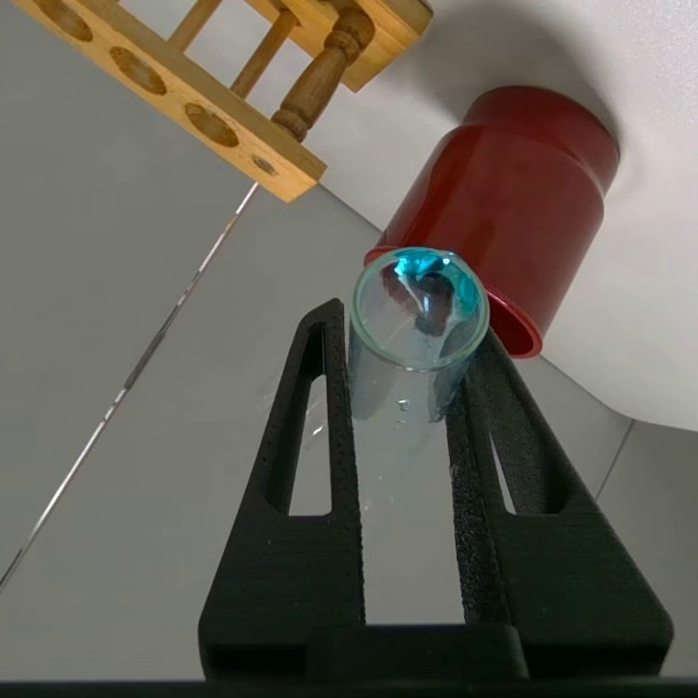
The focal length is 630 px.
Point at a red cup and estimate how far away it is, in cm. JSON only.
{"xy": [500, 205], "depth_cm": 23.4}
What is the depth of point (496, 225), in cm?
23.1
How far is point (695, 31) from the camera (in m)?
0.193
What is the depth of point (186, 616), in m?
0.443
